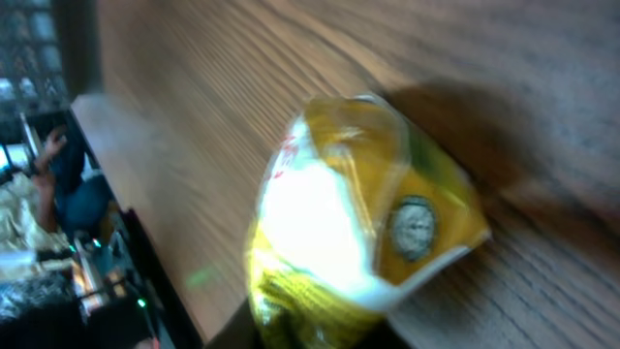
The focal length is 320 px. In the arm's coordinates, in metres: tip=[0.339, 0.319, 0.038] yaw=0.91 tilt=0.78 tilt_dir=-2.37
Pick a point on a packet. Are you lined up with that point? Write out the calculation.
Packet: pixel (369, 218)
Spot straight below the gripper: (391, 231)
Offset right in the image ≈ 0.021 m, after correcting for the viewing angle (in raw pixels, the point is left of the landing spot)
Offset up in the image ≈ 0.033 m
Image right, in the arm's axes = (cos(yaw), sin(yaw)) = (cos(0.91), sin(0.91)) = (0.614, 0.790)
Image up, in the arm's axes = (-sin(yaw), cos(yaw)) = (-0.790, 0.614)
Move = offset right × image right + offset up × image up = 0.021 × (0.614, 0.790) + 0.033 × (-0.790, 0.614) = (-0.013, 0.037) m
Target = tip + move = (0.339, 0.319) + (-0.013, 0.037) = (0.326, 0.356) m
Length of the move = √((-0.013)² + 0.037²) = 0.039 m
Lined up (within 0.02 m)? 0.039 ≥ 0.02, so no
